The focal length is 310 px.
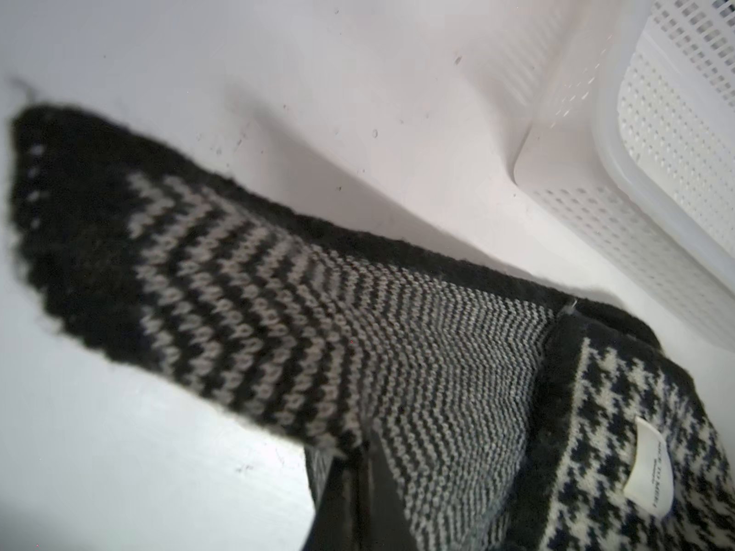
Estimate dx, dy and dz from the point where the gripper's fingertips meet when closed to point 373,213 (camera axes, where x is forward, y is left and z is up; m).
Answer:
(0.125, -0.008, 0.091)

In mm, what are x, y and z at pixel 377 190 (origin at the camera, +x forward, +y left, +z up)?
(223, -7, 58)

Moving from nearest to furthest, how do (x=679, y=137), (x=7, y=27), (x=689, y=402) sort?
1. (x=7, y=27)
2. (x=689, y=402)
3. (x=679, y=137)

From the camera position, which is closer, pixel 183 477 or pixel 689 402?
pixel 183 477

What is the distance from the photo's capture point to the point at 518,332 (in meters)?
0.236

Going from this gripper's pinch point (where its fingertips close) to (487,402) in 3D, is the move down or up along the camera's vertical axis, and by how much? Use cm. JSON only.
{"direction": "down", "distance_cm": 3.0}

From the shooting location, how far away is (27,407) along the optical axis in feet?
0.543

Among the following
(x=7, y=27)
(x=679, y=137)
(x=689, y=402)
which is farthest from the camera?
(x=679, y=137)

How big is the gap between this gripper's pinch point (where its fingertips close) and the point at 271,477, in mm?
145

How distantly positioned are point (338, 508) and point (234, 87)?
8.68 inches

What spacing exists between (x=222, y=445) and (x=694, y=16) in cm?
49.4

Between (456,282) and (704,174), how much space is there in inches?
11.99

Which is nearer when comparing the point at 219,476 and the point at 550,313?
the point at 219,476

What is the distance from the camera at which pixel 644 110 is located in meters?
0.299

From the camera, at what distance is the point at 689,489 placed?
9.01 inches

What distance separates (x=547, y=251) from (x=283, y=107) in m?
0.233

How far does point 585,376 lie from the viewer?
0.698 feet

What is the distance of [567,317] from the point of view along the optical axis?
23.5 centimetres

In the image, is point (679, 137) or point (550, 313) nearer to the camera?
point (550, 313)

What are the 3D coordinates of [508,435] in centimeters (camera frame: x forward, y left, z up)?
(21.2, -9.3, -10.0)

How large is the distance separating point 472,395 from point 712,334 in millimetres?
250

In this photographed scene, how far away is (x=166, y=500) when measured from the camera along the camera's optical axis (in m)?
0.187

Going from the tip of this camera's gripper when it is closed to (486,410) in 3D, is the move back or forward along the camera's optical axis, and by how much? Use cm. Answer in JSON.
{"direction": "forward", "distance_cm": 11.3}

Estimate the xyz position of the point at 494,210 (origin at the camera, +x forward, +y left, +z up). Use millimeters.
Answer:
(252, -101, 49)

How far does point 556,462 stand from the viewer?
0.195 meters

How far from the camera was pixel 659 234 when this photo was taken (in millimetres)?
187

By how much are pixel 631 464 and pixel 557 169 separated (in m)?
0.184
